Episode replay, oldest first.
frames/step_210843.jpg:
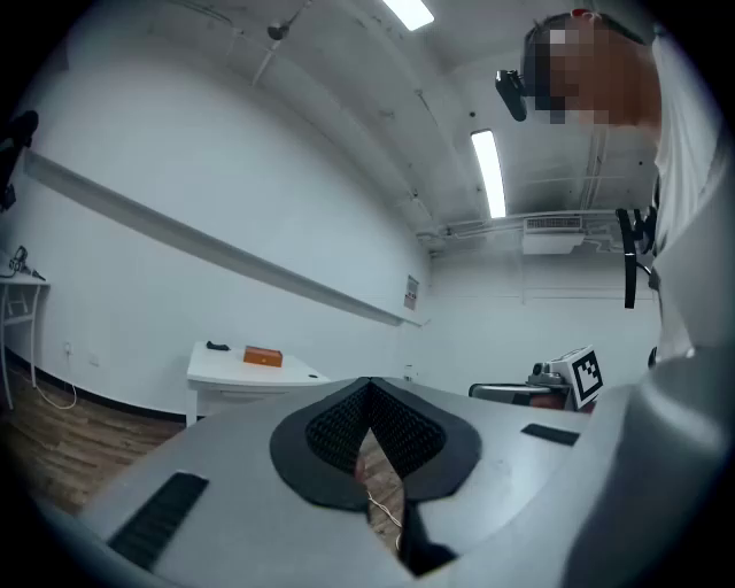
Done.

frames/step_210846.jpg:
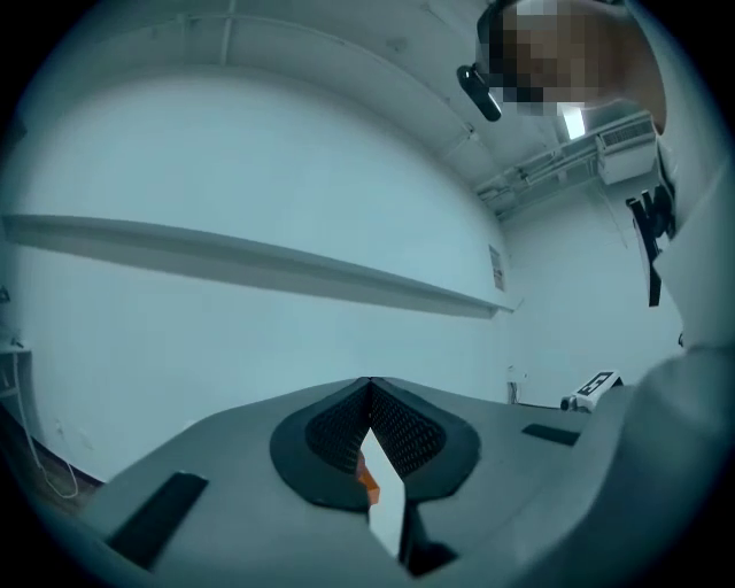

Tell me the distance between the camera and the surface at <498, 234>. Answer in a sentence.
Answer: The surface at <498, 234> sits about 2.27 m away.
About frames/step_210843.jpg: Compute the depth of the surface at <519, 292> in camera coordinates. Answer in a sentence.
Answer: The surface at <519, 292> sits about 2.37 m away.
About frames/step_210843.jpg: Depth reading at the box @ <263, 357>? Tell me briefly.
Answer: Looks like 0.97 m.
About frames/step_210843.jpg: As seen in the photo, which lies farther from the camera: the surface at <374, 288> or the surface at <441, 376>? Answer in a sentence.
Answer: The surface at <441, 376> lies farther out.
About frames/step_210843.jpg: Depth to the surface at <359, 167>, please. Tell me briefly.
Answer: Approximately 2.00 m.
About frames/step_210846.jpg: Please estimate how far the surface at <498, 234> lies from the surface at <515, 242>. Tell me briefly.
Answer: Best guess: 0.33 m.
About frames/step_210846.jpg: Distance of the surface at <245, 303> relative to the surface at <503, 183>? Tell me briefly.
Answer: About 3.05 m apart.
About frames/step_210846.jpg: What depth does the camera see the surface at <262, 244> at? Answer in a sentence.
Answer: It's 0.63 m away.
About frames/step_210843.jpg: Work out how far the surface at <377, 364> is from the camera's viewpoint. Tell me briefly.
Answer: Maybe 2.55 m.
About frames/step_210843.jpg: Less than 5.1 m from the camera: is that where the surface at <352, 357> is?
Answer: yes
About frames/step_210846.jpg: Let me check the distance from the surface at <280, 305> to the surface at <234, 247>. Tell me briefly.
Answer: Close to 0.34 m.
